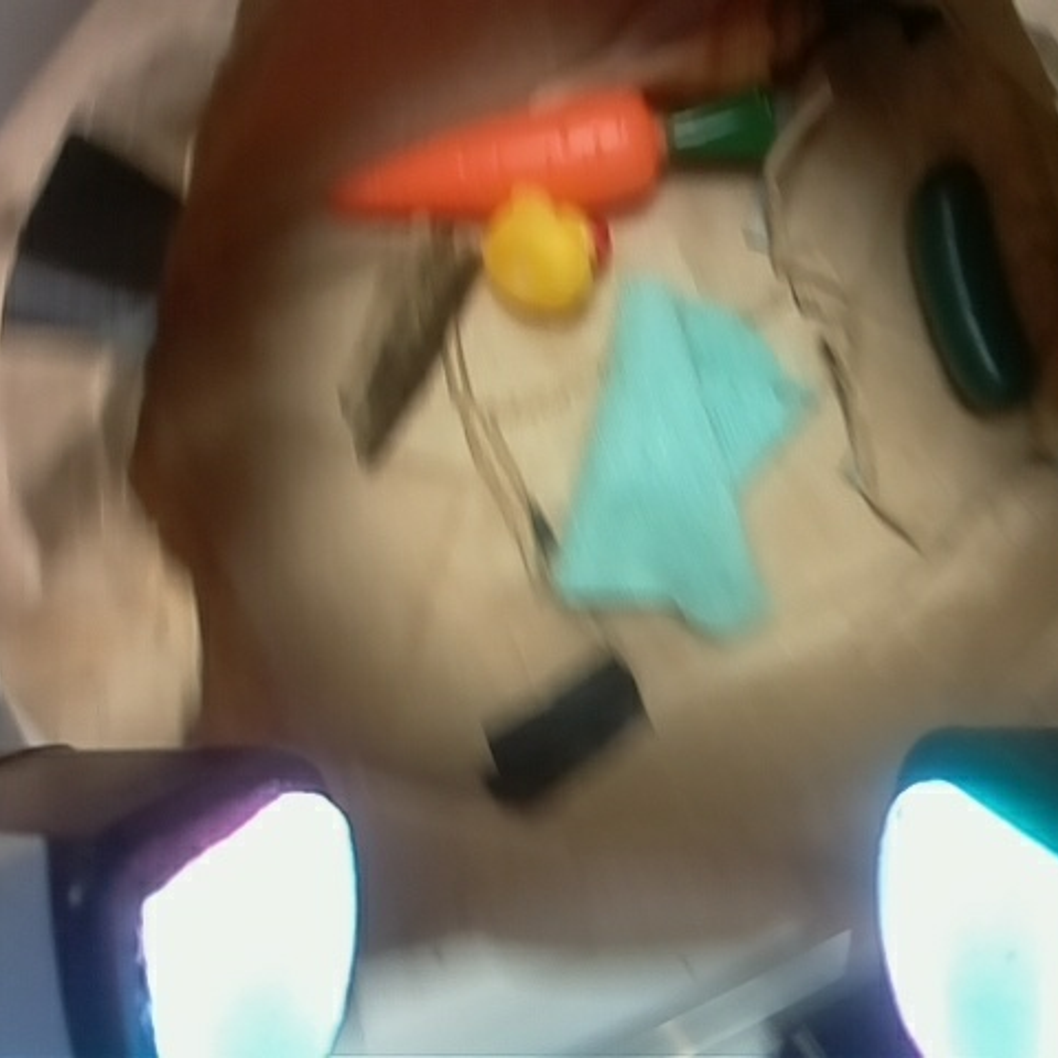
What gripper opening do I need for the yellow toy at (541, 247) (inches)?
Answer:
1.2
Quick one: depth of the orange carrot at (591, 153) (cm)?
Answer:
19.2
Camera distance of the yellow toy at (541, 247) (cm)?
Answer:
19.3
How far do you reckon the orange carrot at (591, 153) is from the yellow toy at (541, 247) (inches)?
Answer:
1.1
